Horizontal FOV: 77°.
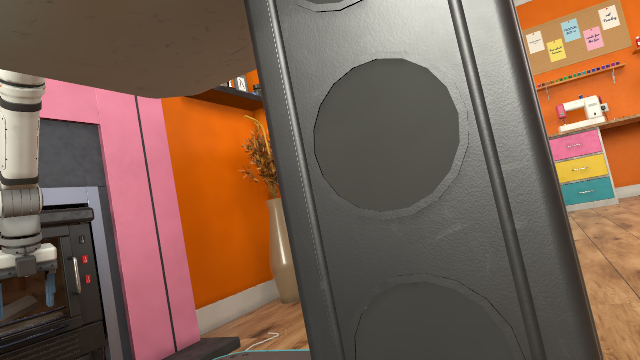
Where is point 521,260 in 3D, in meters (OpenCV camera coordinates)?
(0.068, 0.027, 0.136)

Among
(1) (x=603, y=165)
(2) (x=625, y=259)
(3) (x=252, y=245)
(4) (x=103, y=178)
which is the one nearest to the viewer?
(4) (x=103, y=178)

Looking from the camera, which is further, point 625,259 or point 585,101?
point 585,101

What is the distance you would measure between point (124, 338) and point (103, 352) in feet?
0.34

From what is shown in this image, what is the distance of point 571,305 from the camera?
129 millimetres

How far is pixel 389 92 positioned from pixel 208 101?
84.81 inches

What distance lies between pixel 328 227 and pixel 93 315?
1288 millimetres

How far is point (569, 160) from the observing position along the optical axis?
150.79 inches

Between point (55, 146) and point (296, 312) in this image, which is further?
point (296, 312)

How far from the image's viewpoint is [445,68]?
147mm

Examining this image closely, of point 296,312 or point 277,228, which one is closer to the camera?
point 296,312

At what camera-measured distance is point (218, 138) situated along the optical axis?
86.42 inches

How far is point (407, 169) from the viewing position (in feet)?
0.50

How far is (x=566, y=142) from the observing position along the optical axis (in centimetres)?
383.7

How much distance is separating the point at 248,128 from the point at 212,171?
0.46 metres

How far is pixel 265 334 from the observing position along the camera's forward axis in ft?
5.25

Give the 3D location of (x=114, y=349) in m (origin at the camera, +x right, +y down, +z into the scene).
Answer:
(-0.646, 0.533, 1.261)

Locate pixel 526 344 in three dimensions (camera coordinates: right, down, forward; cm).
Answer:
(7.0, 5.6, 13.6)

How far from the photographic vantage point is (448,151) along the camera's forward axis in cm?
14.6

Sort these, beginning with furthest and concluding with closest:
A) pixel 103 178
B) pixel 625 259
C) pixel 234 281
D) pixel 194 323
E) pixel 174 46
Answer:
pixel 234 281 → pixel 625 259 → pixel 194 323 → pixel 103 178 → pixel 174 46

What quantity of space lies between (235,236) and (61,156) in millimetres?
1029

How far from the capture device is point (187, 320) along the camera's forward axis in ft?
4.98

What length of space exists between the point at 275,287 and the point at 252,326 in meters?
0.55
